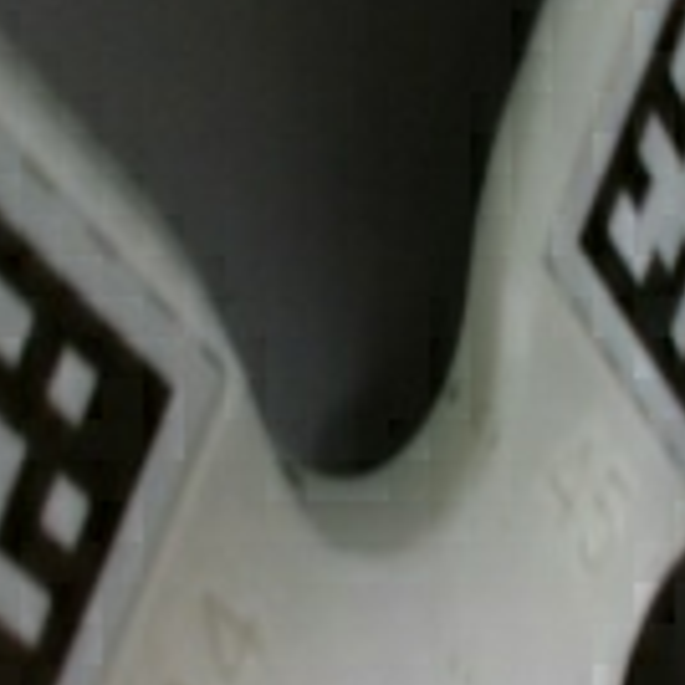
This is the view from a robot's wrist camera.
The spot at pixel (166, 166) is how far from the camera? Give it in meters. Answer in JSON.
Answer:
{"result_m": 0.100}
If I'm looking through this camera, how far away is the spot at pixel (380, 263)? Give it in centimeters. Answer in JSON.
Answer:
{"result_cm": 10.0}
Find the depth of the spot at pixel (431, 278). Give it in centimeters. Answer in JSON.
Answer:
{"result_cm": 10.0}
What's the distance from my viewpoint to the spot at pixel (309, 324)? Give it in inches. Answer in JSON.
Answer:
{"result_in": 4.0}
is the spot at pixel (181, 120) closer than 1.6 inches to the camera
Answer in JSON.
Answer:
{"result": false}
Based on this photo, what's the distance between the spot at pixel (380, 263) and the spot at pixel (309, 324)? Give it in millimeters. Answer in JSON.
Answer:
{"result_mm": 10}
